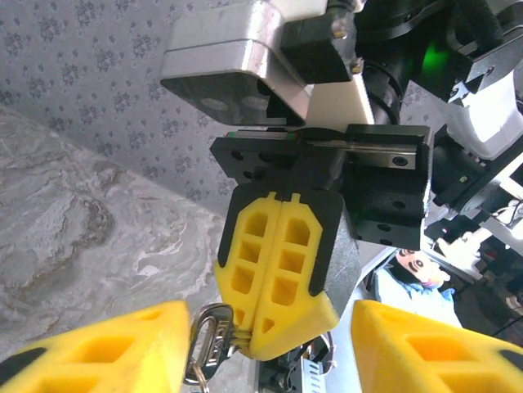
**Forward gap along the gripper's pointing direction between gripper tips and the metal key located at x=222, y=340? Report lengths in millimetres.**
Close to 7 mm.

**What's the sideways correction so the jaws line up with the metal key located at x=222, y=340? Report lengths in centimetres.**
Best guess: 1.6 cm left.

